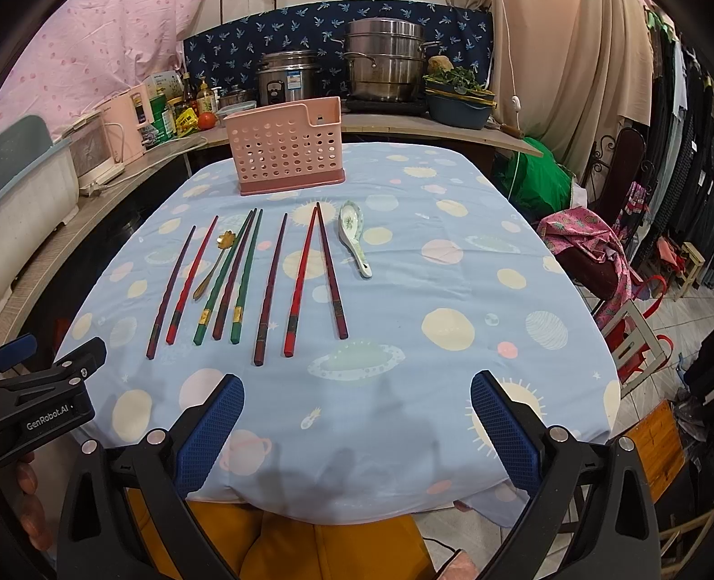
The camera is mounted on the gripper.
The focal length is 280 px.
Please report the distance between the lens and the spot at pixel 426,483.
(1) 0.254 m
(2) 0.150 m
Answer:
2
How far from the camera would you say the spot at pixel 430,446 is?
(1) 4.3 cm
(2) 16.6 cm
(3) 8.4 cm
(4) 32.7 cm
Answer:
2
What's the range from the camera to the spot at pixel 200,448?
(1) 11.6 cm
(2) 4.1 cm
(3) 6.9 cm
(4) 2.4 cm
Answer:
3
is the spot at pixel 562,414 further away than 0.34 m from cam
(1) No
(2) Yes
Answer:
1
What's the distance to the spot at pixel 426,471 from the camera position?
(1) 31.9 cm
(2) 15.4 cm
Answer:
2
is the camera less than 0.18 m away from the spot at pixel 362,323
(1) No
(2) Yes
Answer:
1
